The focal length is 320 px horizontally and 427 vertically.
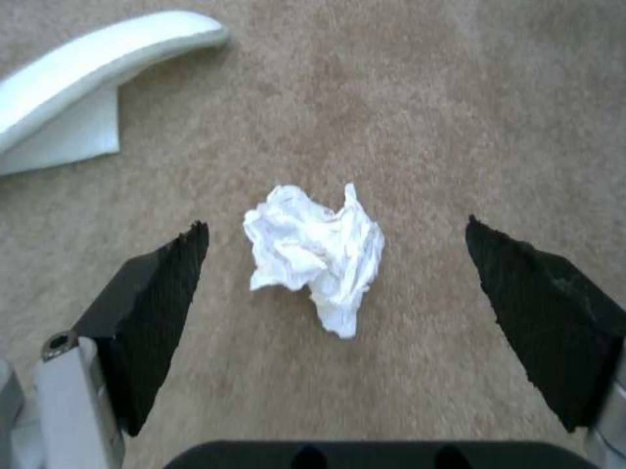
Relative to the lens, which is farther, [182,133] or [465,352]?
[182,133]

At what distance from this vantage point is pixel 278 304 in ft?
0.81

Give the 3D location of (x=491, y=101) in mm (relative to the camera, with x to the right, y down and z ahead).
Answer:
(200, -113, 358)

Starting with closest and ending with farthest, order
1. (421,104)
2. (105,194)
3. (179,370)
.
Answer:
(179,370)
(105,194)
(421,104)

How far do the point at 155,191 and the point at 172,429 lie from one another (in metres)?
0.15

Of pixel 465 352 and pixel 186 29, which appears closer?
pixel 465 352

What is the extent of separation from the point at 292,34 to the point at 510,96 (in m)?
0.26

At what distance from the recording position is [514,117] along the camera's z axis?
13.84 inches

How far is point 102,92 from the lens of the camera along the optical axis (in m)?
0.27

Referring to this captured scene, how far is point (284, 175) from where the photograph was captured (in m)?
0.30

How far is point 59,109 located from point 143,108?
77mm

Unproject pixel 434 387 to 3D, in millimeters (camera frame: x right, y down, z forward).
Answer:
(88, 84, 233)

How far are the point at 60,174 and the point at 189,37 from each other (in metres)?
0.15

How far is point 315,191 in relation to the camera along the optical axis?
0.29m

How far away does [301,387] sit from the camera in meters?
0.23

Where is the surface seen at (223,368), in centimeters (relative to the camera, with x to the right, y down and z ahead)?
(-6.5, 7.1, 22.7)

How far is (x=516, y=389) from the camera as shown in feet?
0.78

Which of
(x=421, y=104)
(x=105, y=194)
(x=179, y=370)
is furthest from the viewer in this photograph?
(x=421, y=104)

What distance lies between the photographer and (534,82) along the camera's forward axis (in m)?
0.38

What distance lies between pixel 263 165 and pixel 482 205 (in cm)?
21.0

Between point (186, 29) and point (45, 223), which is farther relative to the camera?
point (186, 29)

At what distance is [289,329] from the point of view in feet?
0.79

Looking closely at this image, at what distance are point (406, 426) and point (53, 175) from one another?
0.33 meters
